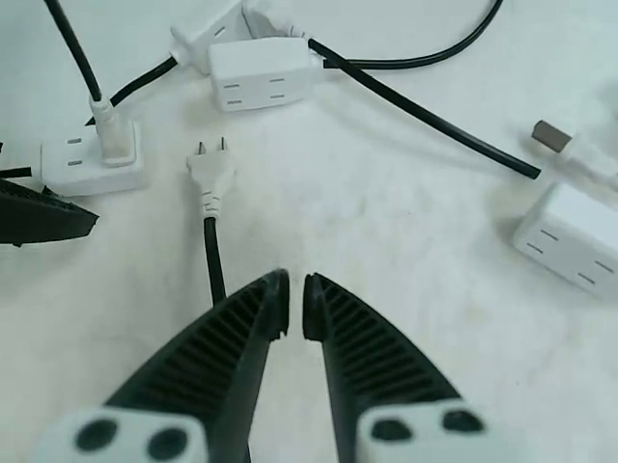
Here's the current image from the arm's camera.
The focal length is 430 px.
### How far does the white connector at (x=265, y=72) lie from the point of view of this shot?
8.2 in

